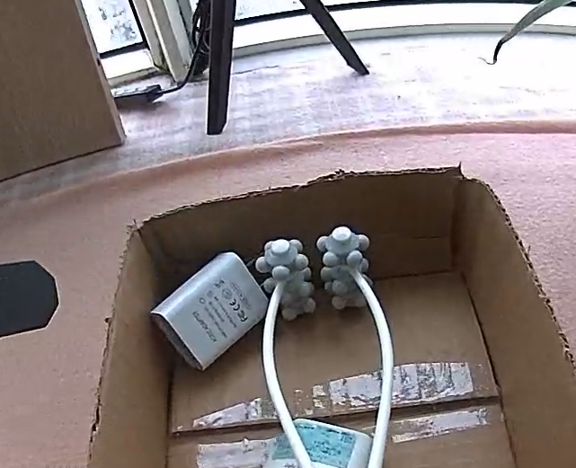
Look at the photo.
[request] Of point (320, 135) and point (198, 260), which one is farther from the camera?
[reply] Point (320, 135)
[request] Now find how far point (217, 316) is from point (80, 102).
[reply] 26.8 cm
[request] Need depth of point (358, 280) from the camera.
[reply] 24.6 cm
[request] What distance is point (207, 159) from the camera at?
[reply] 39.4 cm
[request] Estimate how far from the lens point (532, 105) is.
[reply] 42.0 cm
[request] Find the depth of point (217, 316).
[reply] 25.1 cm
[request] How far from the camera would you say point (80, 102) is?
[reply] 42.7 cm
